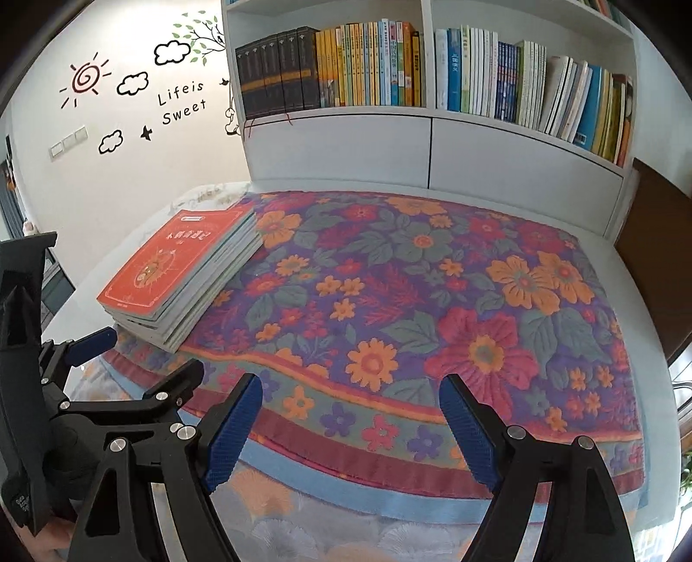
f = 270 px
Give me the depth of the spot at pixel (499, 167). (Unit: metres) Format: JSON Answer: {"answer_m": 0.45}
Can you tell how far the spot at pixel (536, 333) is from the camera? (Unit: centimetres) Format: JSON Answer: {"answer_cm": 25}
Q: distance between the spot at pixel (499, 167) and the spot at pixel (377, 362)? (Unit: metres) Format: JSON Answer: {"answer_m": 0.51}
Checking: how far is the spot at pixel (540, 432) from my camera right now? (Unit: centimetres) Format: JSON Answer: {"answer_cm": 17}
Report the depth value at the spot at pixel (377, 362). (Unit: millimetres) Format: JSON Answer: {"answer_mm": 246}
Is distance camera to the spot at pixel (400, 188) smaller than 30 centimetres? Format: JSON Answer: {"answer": false}
